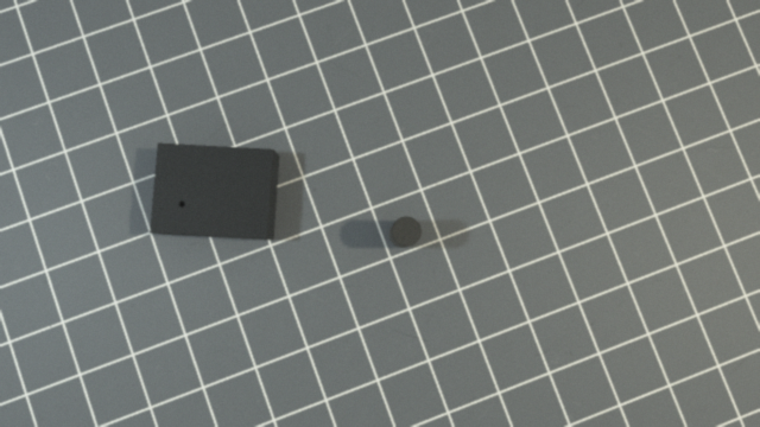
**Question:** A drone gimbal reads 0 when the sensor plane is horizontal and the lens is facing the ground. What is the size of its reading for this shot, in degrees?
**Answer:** 5

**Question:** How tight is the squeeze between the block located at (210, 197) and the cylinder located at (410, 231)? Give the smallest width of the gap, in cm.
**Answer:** 7.9

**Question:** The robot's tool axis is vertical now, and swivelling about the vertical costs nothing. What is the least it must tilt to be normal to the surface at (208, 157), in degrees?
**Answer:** 0

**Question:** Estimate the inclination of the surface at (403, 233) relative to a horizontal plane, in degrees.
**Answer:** 0

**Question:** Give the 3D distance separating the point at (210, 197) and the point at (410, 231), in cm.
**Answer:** 13.1

